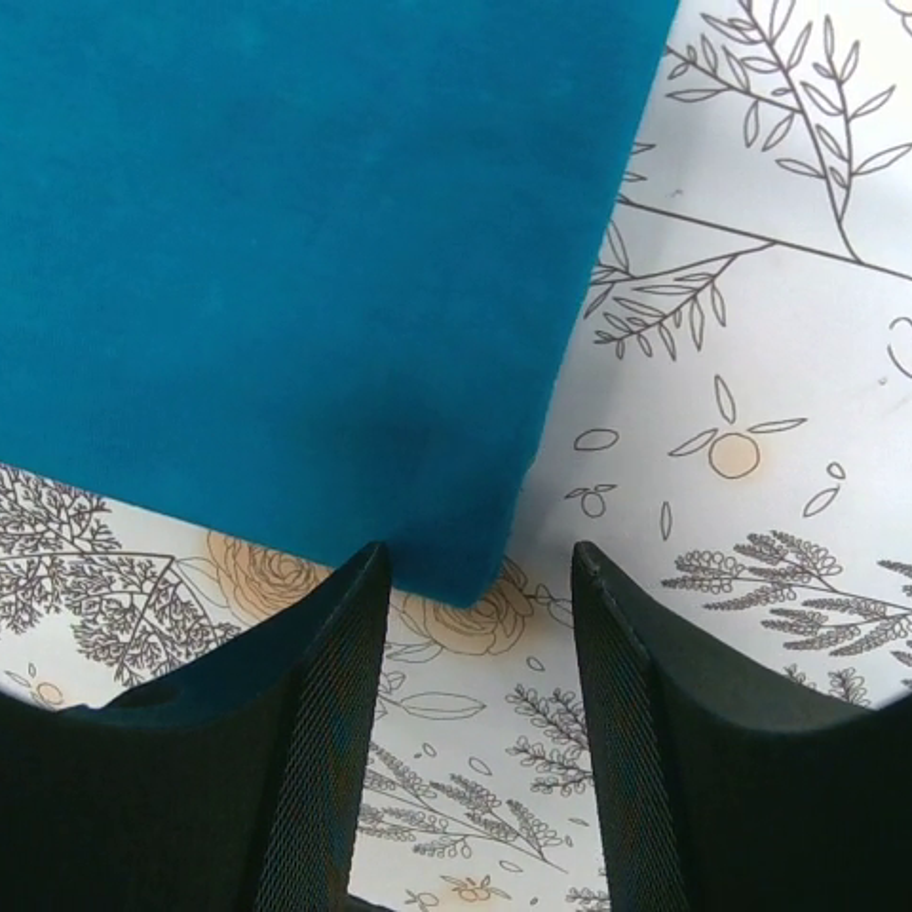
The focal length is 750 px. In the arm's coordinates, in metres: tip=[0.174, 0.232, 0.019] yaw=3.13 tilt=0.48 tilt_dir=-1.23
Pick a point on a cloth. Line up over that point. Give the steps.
Cloth: pixel (232, 266)
Spot straight below the gripper: (478, 560)
Error right in the picture ≈ -0.041 m
Error up in the picture ≈ 0.058 m
Picture right, in the arm's axes = (cos(yaw), sin(yaw)) = (cos(3.13), sin(3.13)) = (-1.000, 0.012)
Picture up, in the arm's axes = (-sin(yaw), cos(yaw)) = (-0.012, -1.000)
Move = error right · picture right + error up · picture up = -0.041 · (-1.000, 0.012) + 0.058 · (-0.012, -1.000) = (0.040, -0.058) m
Target = tip + move = (0.174, 0.232) + (0.040, -0.058) = (0.214, 0.174) m
Distance to move = √(0.040² + (-0.058)²) = 0.070 m
Lined up before the move (within 0.02 m)? 0.070 ≥ 0.02, so no
